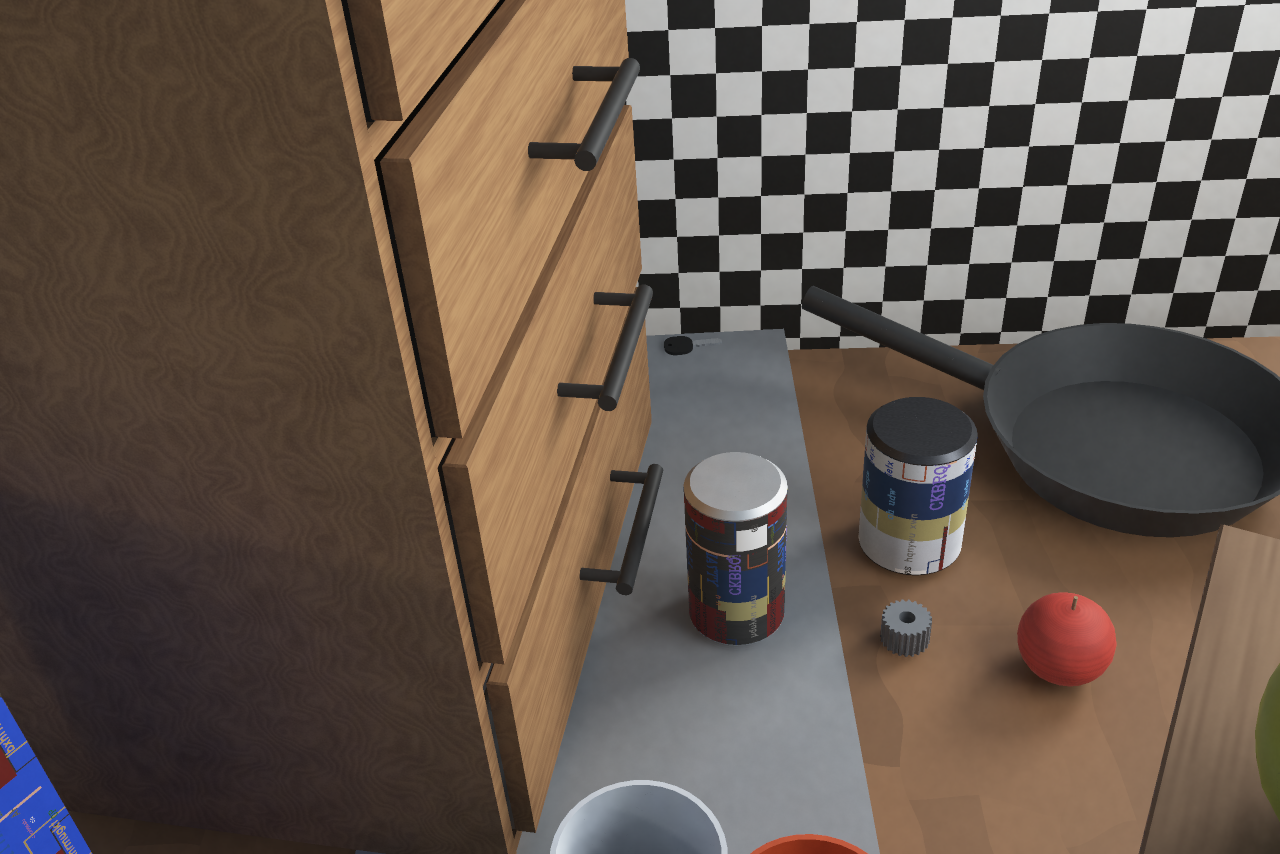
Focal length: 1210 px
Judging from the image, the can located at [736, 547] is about 13.2 cm long.
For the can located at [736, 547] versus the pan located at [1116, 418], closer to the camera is the can.
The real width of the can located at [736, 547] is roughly 6.4 cm.
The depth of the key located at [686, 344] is 110.9 cm.
